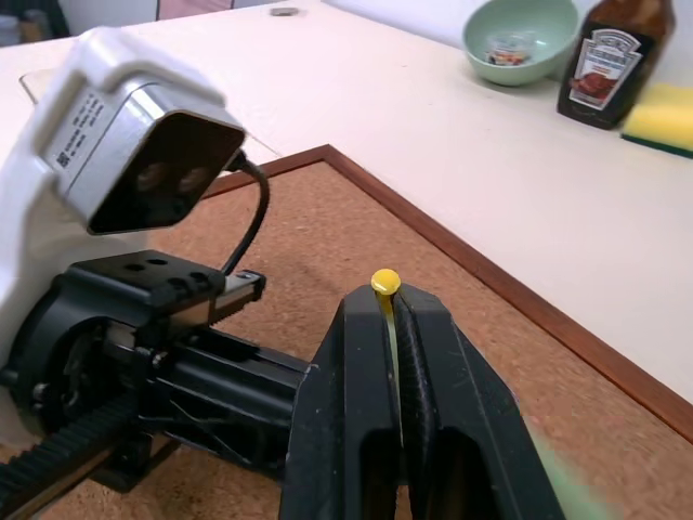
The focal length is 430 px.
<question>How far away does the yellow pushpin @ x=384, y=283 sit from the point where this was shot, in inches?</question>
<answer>3.8 inches</answer>
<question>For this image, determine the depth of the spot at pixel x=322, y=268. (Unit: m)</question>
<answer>0.260 metres</answer>
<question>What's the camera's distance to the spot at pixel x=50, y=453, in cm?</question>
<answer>8.7 centimetres</answer>
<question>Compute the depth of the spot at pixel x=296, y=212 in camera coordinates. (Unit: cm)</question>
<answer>30.1 centimetres</answer>
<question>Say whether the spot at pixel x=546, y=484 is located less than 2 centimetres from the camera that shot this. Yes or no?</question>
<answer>no</answer>
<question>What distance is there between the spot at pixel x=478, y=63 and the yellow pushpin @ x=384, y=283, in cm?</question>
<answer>51.4 centimetres</answer>
